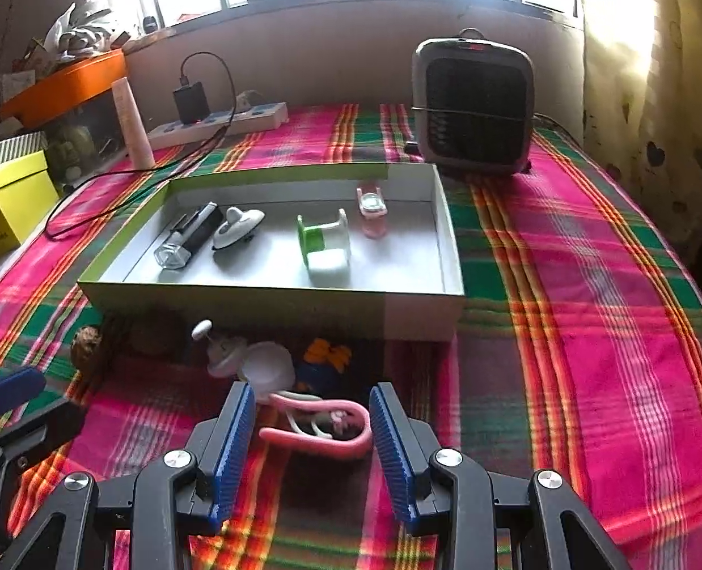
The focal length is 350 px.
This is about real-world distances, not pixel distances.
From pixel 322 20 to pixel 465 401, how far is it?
24.79 inches

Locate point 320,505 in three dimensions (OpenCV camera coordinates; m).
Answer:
(-0.010, 0.091, 0.123)

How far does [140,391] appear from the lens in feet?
0.539

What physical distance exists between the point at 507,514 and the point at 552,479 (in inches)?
0.56

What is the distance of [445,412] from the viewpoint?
152 millimetres

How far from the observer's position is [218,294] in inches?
6.77

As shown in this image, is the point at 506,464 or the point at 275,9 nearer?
the point at 506,464

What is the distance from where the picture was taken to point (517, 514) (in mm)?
63

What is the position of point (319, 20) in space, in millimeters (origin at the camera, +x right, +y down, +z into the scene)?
(-38, -472, 489)

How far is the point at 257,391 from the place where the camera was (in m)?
0.149

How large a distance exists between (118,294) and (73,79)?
0.507 metres

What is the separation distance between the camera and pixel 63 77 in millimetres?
353

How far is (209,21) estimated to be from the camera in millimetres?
483

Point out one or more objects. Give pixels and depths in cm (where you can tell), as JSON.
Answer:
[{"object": "green-white spool", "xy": [325, 243], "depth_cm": 21.7}, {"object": "brown cone", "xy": [86, 347], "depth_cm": 16.0}, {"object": "grey heater", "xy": [472, 106], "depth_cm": 27.5}, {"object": "orange-blue toy", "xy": [325, 361], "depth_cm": 15.8}, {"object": "grey-white disc toy", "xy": [237, 227], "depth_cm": 23.4}, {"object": "open white box", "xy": [447, 242]}]

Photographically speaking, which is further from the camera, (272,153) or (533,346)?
(272,153)

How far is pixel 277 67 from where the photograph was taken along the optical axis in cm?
54.5

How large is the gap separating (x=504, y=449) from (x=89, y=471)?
209 millimetres

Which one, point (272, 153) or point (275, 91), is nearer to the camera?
point (272, 153)
